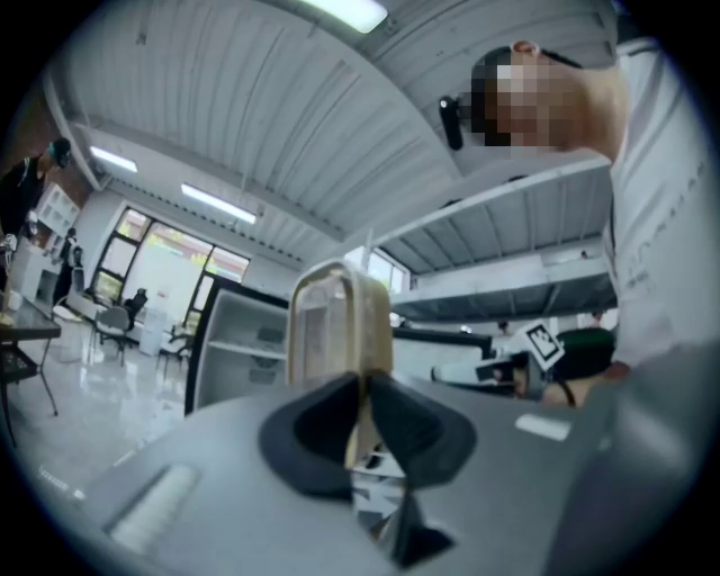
Say the depth of pixel [309, 163]. Roughly is fine. Answer: 164 centimeters
Depth to pixel [360, 291], please. Roughly is fine. Answer: 12 centimeters
How far is pixel [243, 186] from where the picture was taken? Roughly is fine. Answer: 168 centimeters
hey which is further back, pixel [286, 313] or pixel [266, 151] Answer: Pixel [266, 151]
Which of pixel [379, 195] or pixel [467, 168] is the shorter distance from the camera? Answer: Pixel [467, 168]
How far are pixel [379, 195] and pixel [243, 186] from each other? Roughly is fine. Answer: 173 centimeters
how far between pixel [286, 313] and pixel [360, 291]
Roughly is fine. Answer: 35 centimeters
how far apart pixel [309, 163] and pixel [467, 168]
Roughly is fine. Answer: 166 centimeters
